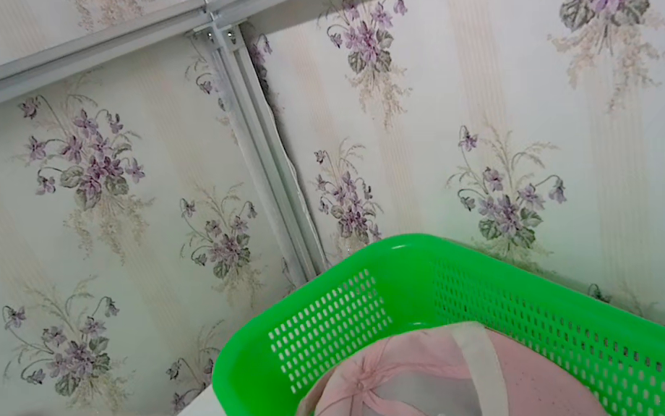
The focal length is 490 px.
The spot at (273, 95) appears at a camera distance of sixty-seven centimetres.
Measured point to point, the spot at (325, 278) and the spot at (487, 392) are twenty centimetres apart.
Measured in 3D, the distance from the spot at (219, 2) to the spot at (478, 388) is forty-eight centimetres.
